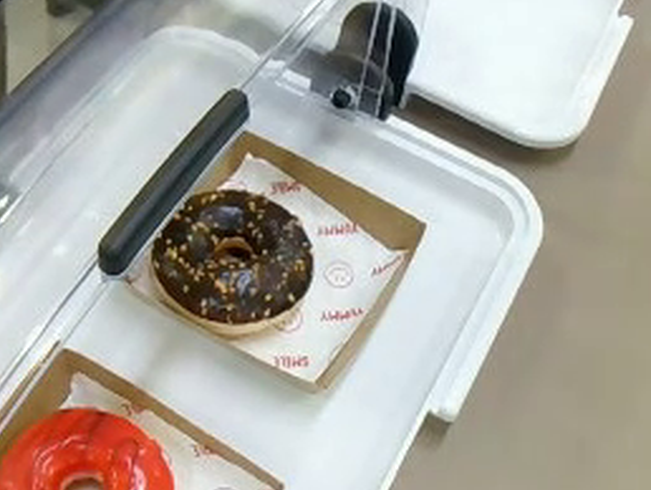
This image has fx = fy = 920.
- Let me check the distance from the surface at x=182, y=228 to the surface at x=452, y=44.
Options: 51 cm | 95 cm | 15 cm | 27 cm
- 27 cm
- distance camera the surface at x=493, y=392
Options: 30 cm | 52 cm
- 52 cm
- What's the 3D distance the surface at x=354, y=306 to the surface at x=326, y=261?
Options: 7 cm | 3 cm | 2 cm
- 3 cm
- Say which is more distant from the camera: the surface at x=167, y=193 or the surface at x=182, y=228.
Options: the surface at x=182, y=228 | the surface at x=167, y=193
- the surface at x=182, y=228
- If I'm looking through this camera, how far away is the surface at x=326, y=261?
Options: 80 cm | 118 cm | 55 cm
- 55 cm
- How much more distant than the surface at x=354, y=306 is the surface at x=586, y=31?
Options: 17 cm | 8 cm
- 17 cm
